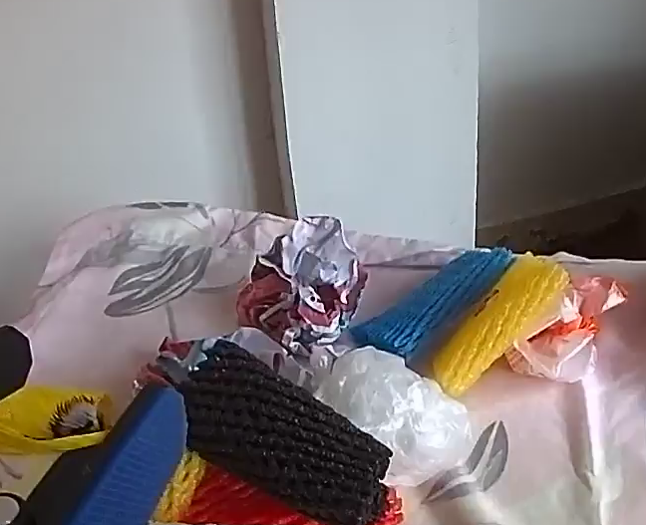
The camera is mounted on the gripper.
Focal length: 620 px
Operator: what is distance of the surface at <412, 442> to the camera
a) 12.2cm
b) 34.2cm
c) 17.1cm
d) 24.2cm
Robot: d) 24.2cm
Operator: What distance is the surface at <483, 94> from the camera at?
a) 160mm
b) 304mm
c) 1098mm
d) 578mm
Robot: c) 1098mm
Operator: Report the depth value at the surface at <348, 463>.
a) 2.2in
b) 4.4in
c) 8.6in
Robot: c) 8.6in
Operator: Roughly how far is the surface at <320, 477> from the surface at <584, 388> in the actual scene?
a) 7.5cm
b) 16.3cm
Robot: b) 16.3cm
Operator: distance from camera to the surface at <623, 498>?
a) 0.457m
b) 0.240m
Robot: b) 0.240m
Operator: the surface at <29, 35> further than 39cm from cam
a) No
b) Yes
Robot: b) Yes
